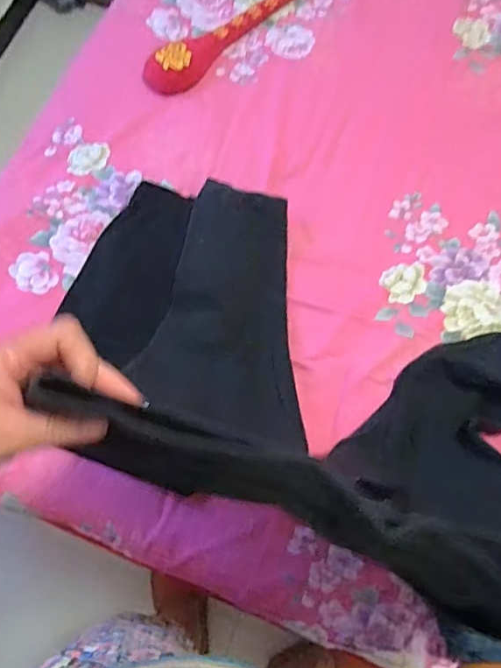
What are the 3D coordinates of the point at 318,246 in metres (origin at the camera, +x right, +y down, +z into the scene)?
(0.110, -0.142, 0.899)

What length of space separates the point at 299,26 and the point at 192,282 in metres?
0.62

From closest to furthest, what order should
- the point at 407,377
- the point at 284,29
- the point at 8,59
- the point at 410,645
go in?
1. the point at 410,645
2. the point at 407,377
3. the point at 284,29
4. the point at 8,59

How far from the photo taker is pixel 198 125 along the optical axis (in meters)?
1.00

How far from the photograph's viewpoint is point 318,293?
2.882ft

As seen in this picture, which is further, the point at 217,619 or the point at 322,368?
the point at 217,619

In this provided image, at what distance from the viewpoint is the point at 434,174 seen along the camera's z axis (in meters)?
0.97

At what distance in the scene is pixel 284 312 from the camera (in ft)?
2.83

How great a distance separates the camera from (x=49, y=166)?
3.173 ft

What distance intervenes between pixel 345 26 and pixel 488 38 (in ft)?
0.92

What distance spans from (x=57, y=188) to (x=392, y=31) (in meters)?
0.71

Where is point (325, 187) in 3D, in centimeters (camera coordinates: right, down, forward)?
(12.8, -25.1, 95.1)

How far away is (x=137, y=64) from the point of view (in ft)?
3.42

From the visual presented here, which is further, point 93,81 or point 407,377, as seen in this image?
point 93,81

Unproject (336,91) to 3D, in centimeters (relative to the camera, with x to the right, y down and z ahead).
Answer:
(15.7, -44.2, 101.0)

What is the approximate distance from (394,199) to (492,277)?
0.21 metres

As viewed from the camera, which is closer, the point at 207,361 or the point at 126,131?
the point at 207,361

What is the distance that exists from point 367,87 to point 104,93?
487 mm

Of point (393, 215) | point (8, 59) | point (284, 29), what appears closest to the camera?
point (393, 215)

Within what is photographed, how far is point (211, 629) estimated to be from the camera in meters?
1.19

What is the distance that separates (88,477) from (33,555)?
57.8 centimetres

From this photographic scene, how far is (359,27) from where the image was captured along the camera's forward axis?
1083 mm

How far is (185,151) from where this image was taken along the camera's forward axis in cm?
98.5
